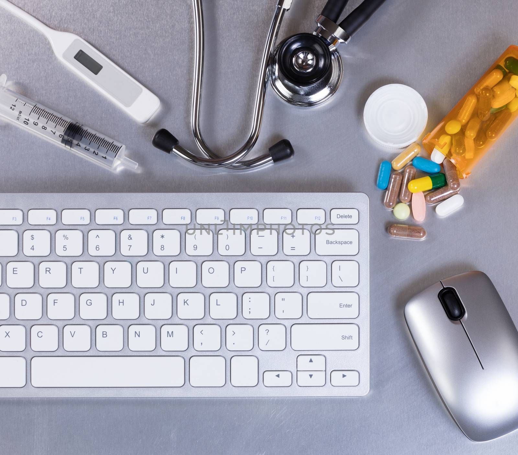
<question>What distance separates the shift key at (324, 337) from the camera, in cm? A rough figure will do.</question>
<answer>28 centimetres</answer>
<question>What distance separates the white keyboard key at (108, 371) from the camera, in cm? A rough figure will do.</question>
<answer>28 centimetres</answer>
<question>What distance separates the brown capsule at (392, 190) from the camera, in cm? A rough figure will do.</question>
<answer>30 centimetres</answer>
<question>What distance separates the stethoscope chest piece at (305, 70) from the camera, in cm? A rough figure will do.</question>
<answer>28 centimetres</answer>
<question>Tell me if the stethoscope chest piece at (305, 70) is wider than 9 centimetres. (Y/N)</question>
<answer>N</answer>
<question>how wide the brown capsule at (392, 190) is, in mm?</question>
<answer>7 millimetres</answer>
